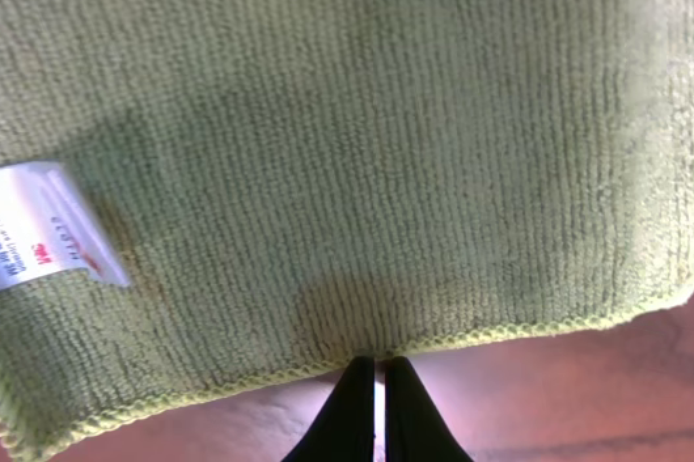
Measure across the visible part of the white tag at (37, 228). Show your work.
Physical span ≈ 2.2 cm
Edge pixels: (33, 163), (41, 275)
Span in pixels = √((41 − 33)² + (275 − 163)²) = 112 px
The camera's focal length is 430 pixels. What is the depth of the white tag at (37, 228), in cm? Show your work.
Depth = focal length × physical span ÷ span in pixels = 430 × 2.2 ÷ 112 = 8.4 cm
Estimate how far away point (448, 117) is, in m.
0.08
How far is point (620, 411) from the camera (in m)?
0.11
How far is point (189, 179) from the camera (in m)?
0.08
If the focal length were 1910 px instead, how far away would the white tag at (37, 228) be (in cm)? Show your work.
Depth = focal length × physical span ÷ span in pixels = 1910 × 2.2 ÷ 112 = 37.5 cm
